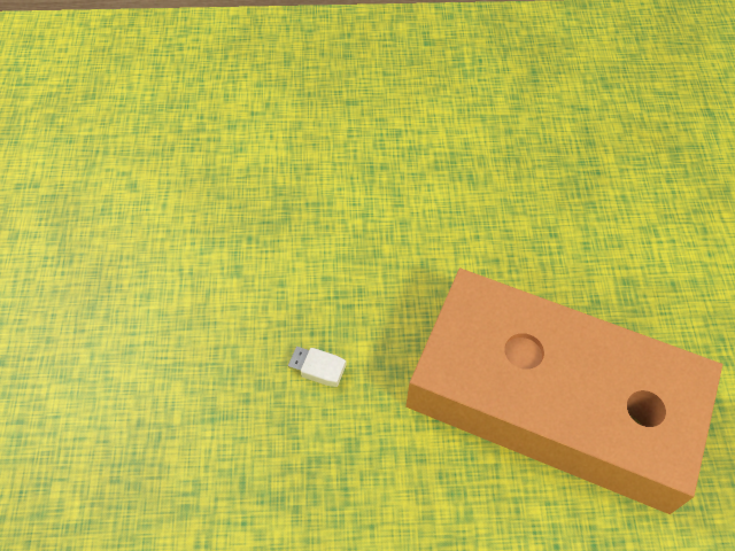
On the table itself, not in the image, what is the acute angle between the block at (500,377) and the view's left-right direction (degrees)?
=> 23
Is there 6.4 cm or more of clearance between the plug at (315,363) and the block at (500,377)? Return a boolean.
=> False
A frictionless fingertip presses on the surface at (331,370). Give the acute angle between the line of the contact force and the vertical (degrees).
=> 2
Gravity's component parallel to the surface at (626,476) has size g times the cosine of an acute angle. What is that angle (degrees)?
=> 1
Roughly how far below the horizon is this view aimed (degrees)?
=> 59
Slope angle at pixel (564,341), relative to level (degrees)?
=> 0
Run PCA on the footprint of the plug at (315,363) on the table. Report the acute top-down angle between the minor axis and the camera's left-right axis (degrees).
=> 72
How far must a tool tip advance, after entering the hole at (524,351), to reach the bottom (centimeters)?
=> 0.6
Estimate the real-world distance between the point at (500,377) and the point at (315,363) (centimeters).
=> 11.1
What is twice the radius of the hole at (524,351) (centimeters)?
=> 2.3
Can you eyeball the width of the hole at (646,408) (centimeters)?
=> 2.1
